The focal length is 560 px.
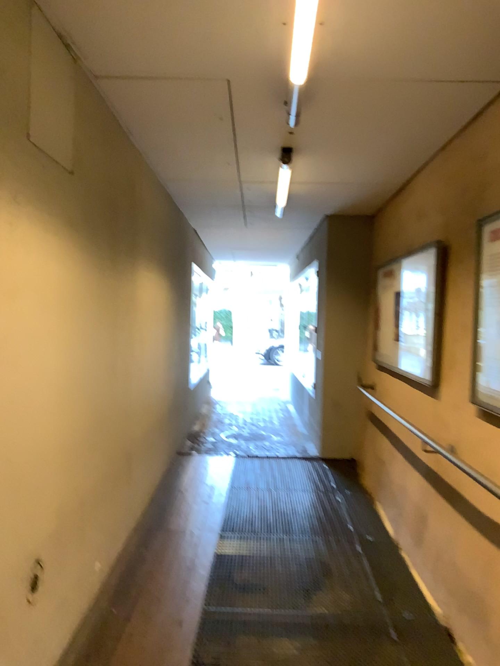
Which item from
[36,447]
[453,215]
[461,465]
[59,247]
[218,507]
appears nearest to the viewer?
[36,447]

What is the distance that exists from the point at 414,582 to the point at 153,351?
253 cm

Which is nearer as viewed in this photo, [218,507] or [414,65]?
[414,65]

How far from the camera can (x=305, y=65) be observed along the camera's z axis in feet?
7.35

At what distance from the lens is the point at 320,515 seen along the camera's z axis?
4.23 m

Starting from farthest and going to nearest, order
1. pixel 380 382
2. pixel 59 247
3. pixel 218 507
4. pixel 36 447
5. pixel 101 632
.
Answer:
pixel 380 382
pixel 218 507
pixel 101 632
pixel 59 247
pixel 36 447

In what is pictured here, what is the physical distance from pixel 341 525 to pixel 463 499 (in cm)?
145

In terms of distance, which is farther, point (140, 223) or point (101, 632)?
point (140, 223)

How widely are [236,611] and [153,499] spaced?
1762mm

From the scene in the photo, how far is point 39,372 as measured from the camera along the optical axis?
2.06 m

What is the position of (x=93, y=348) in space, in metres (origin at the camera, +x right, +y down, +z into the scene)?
(-0.79, 0.09, 2.78)

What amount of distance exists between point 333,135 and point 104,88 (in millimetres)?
1284

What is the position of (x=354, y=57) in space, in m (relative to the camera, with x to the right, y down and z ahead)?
(0.42, -1.11, 2.25)

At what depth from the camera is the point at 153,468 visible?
4.58 meters

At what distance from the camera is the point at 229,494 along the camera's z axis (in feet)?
15.1

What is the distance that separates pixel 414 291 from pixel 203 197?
7.02ft

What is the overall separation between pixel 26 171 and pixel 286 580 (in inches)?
99.8

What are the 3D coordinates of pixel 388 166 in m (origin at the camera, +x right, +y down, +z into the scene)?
(0.95, -1.14, 3.85)

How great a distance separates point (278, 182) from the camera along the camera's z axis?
14.1ft

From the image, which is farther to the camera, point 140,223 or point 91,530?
point 140,223

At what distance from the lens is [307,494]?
4695 millimetres

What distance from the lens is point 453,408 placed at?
9.98 ft

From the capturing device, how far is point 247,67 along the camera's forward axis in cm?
239
